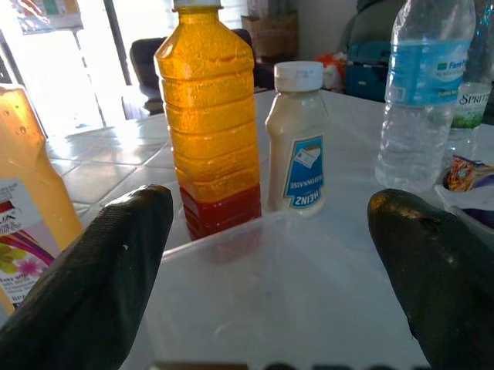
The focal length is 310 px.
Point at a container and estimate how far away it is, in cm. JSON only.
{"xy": [204, 63], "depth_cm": 19.4}
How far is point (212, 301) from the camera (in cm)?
21.6
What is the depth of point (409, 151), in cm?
31.3
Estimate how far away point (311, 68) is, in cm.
24.9
